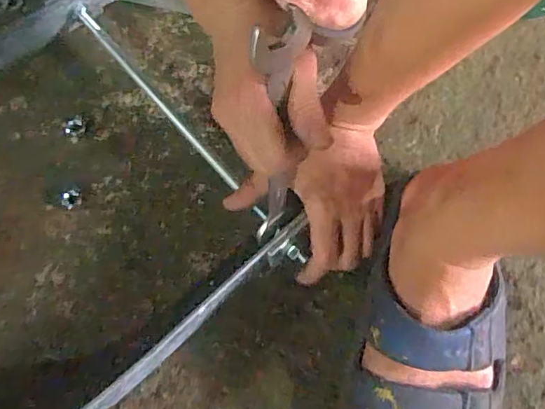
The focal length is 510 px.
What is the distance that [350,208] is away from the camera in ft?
1.422

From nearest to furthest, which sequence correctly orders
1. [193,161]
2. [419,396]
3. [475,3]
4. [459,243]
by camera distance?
[475,3]
[459,243]
[419,396]
[193,161]

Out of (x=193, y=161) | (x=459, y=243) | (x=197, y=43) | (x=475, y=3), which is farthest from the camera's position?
(x=197, y=43)

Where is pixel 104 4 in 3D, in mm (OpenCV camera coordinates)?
(-204, -246, 591)

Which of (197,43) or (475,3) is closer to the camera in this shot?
(475,3)

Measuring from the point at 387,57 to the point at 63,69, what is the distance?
1.272 ft

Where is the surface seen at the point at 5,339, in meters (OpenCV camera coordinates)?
(-0.236, 0.116, 0.473)

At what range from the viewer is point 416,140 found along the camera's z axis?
0.522 metres

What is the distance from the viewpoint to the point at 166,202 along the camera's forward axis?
0.508m

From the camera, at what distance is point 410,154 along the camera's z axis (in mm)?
518

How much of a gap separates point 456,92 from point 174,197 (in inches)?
12.70

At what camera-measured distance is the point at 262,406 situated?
1.447 feet

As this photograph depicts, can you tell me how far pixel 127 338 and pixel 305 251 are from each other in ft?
0.575

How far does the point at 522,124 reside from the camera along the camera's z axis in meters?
0.521

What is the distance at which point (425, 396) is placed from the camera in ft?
1.272

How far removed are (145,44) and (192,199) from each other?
0.207 meters

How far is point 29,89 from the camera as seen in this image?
550 millimetres

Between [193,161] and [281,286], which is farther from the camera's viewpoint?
[193,161]

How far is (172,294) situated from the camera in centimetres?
47.8

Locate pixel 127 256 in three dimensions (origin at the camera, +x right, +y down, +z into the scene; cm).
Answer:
(-13.6, 4.6, 49.2)

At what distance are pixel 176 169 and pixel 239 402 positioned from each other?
223 millimetres

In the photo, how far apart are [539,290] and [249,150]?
301 mm
